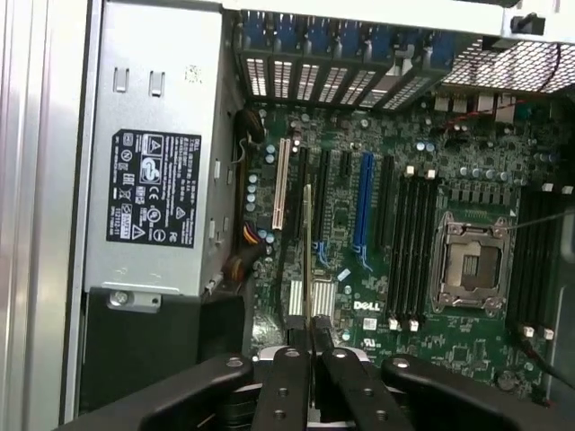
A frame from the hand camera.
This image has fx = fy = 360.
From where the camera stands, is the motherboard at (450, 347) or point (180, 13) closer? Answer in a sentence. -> Depth-wise, of the motherboard at (450, 347) and point (180, 13), the nearer is point (180, 13).
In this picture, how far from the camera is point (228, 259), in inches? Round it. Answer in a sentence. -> From the lens, point (228, 259) is about 11 inches away.
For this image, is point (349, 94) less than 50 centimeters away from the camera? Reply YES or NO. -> YES
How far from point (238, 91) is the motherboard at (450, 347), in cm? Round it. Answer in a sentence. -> As the crow flies, the motherboard at (450, 347) to point (238, 91) is 32 centimeters.
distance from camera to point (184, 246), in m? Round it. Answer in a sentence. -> In camera coordinates, point (184, 246) has a depth of 0.20 meters.
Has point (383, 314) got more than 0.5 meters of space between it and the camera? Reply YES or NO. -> NO
